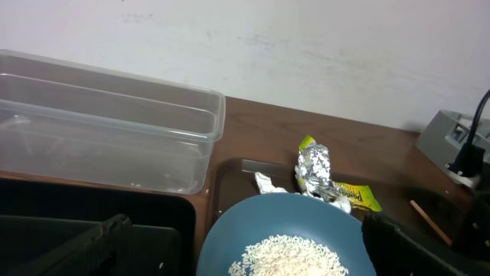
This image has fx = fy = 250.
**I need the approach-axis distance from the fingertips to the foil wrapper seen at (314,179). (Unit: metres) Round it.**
0.23 metres

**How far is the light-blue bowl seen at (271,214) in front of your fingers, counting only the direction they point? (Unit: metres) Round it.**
0.15 metres

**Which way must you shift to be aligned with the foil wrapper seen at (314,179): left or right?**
right

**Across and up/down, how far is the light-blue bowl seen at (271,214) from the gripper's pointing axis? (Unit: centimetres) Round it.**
3 centimetres to the right and 13 centimetres down

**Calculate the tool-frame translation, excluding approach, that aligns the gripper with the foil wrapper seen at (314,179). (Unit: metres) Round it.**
0.10 metres to the right and 0.14 metres down

